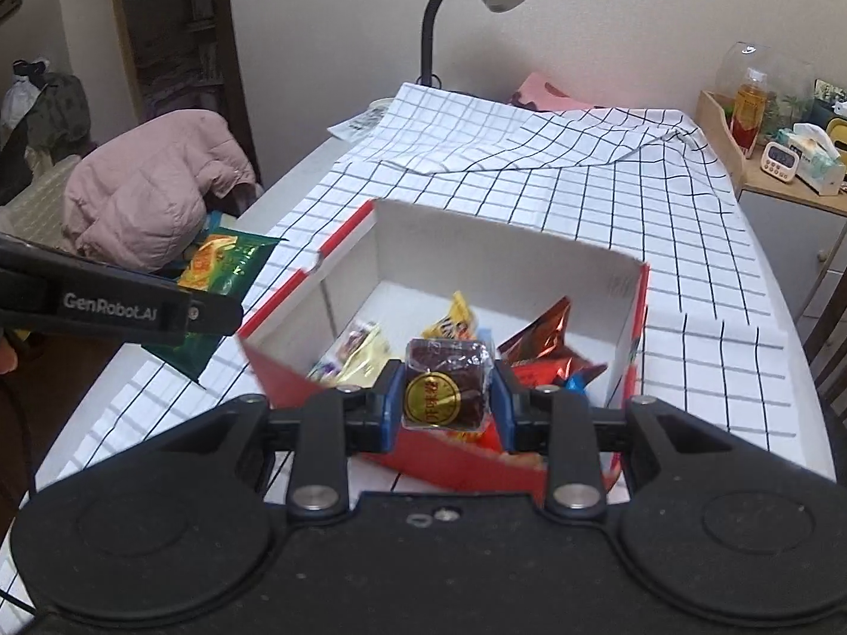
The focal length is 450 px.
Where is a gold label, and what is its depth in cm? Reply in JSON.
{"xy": [432, 396], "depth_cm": 13.5}
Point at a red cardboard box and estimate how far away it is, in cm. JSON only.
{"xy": [392, 267], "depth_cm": 48.7}
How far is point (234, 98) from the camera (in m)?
2.503
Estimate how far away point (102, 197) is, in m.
0.831
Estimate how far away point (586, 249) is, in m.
0.383
